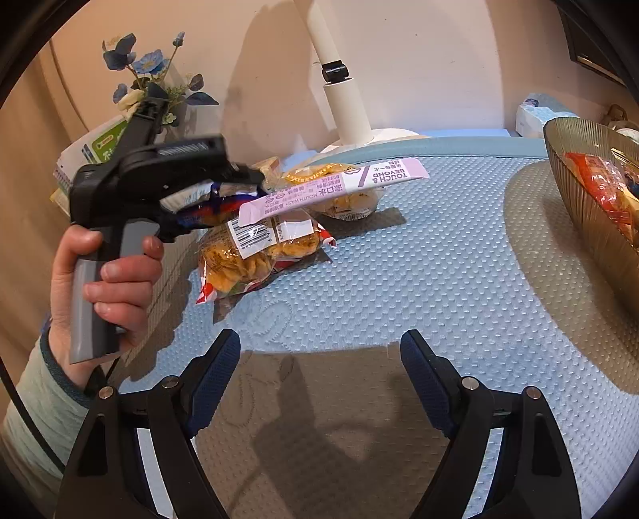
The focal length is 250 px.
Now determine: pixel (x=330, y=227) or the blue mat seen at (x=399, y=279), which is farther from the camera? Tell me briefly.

Pixel (x=330, y=227) lies farther out.

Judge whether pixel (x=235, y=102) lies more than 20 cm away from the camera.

Yep.

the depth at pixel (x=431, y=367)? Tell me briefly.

It's about 8.0 cm away.

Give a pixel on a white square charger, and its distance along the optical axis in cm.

There isn't a white square charger in this view.

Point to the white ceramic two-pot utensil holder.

I can't find the white ceramic two-pot utensil holder in this picture.

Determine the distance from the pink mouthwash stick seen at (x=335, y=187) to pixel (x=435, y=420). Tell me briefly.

It comes to 14.5 cm.

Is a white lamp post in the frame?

Yep.

